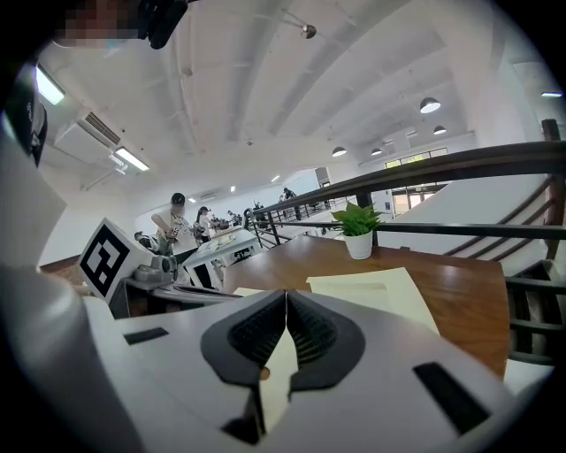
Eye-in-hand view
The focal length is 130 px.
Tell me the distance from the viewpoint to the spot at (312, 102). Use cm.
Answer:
274.7cm
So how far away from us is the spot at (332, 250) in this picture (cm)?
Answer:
56.5cm
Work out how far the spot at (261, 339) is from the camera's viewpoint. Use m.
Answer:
0.069m
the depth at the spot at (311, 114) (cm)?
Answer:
322.5cm
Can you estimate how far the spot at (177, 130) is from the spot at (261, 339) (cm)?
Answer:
400.1cm
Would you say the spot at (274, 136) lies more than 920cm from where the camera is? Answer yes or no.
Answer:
no
